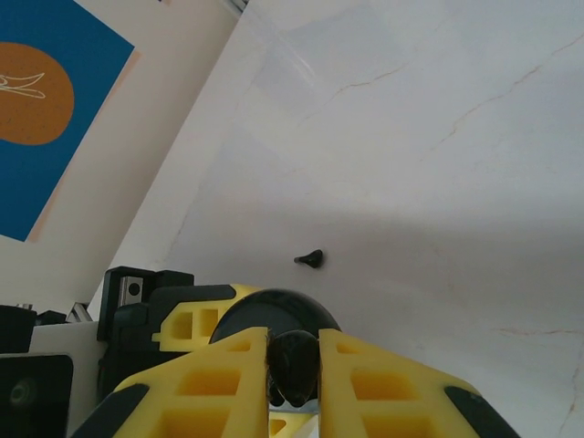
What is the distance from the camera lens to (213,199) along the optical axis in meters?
0.488

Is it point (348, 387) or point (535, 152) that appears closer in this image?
point (348, 387)

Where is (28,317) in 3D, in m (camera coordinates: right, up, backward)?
(-0.096, -0.037, -0.131)

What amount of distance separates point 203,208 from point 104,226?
31.5 cm

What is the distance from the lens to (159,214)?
595 millimetres

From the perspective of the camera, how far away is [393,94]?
338mm

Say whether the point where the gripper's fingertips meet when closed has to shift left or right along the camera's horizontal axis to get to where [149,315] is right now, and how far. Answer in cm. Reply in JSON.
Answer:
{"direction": "left", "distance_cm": 6.1}

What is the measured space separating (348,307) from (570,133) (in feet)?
0.603

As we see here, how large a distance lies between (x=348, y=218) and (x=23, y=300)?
629mm

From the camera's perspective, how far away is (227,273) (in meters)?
0.395

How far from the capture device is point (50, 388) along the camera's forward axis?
0.125m

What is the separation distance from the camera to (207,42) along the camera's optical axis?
0.784 meters

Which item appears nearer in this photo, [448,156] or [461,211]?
[461,211]

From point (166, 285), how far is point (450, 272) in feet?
0.573

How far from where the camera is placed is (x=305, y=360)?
0.083 metres

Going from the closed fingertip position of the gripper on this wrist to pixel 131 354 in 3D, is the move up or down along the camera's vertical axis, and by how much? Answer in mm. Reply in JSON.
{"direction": "down", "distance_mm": 26}

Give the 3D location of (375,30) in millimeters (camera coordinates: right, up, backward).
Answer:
(98, 212, -402)

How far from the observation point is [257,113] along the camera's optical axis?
0.508 meters

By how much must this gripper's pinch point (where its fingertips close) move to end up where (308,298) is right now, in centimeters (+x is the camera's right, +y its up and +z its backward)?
(0.5, 0.8, -2.3)

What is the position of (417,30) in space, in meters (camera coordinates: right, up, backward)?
(0.128, 0.186, -0.353)

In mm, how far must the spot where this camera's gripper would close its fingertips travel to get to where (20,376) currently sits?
94

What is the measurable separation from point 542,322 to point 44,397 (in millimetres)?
229

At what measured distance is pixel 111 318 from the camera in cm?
16.6

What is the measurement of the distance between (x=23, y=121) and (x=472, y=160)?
0.681 meters

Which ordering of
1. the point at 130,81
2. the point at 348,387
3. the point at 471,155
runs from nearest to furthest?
1. the point at 348,387
2. the point at 471,155
3. the point at 130,81

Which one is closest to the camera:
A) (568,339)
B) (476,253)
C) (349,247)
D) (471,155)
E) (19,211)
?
(568,339)

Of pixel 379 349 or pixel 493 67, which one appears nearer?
pixel 379 349
